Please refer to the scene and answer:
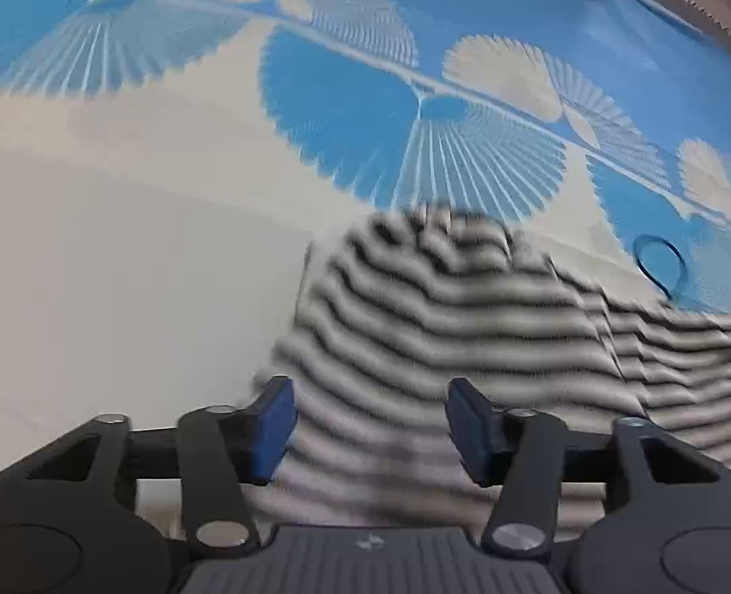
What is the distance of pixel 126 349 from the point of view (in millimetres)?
247

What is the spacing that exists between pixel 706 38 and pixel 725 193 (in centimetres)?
66.6

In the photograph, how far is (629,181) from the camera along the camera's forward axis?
46.7cm

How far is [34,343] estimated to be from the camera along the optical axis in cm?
22.9

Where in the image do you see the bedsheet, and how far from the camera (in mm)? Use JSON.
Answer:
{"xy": [52, 236], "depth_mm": 256}

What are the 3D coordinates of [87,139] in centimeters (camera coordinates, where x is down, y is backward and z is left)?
(-10.3, -29.0, 19.0)

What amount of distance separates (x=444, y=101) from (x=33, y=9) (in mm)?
395

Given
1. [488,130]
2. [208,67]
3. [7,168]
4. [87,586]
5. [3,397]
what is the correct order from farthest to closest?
1. [488,130]
2. [208,67]
3. [7,168]
4. [3,397]
5. [87,586]

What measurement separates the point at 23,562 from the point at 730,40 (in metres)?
1.63

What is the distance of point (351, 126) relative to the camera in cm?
36.9

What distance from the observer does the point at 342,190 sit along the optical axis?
337mm

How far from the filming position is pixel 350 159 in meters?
0.35

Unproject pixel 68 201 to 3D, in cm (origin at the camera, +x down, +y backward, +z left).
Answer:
(-5.6, -26.9, 18.5)

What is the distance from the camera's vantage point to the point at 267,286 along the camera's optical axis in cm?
28.9

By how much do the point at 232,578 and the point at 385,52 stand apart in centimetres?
45.9

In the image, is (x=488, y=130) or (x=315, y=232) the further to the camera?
(x=488, y=130)

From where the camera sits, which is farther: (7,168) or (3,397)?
(7,168)

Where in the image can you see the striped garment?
(498, 331)

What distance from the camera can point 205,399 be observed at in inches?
9.82
